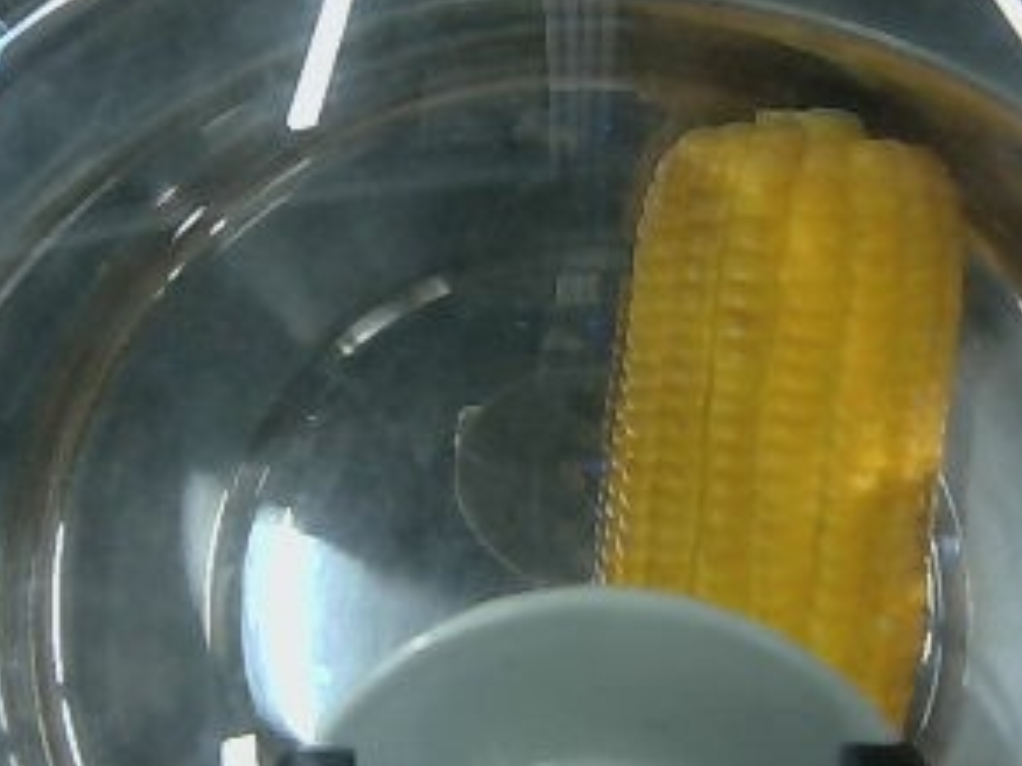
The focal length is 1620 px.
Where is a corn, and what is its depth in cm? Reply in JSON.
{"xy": [796, 281], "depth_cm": 23.1}
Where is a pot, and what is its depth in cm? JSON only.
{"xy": [141, 358], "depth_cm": 24.9}
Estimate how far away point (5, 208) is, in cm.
20.5
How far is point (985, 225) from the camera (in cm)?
23.8
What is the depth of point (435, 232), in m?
0.271
